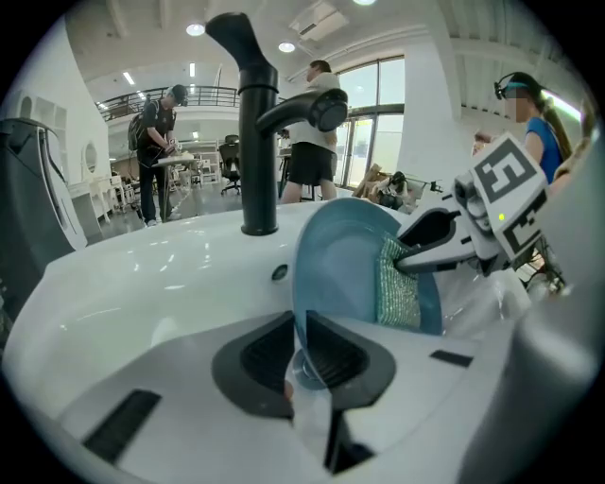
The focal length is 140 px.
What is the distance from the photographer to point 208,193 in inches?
109.81

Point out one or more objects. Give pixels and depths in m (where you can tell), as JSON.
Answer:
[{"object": "faucet", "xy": [255, 143], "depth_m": 0.118}, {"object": "plate", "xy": [340, 255]}]

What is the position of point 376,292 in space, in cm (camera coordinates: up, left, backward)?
(-6.2, -9.5, -15.7)

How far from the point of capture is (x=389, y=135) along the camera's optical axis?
2851mm

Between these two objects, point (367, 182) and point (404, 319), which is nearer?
point (404, 319)

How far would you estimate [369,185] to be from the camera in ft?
9.546

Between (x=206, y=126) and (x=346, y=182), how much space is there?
17.793 ft

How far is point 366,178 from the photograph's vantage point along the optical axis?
294.9 centimetres

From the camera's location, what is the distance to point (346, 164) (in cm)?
410.1

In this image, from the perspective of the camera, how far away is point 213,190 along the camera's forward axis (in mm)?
3133

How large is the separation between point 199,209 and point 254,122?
7.054 feet

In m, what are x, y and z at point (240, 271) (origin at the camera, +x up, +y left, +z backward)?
(-0.026, 0.052, -0.119)

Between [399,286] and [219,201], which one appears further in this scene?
[219,201]

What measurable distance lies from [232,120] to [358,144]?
4318 millimetres

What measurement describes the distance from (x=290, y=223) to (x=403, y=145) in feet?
12.842

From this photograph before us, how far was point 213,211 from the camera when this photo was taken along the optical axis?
1.684 meters

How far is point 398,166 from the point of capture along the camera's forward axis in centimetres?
268.5

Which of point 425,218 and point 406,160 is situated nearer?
point 425,218
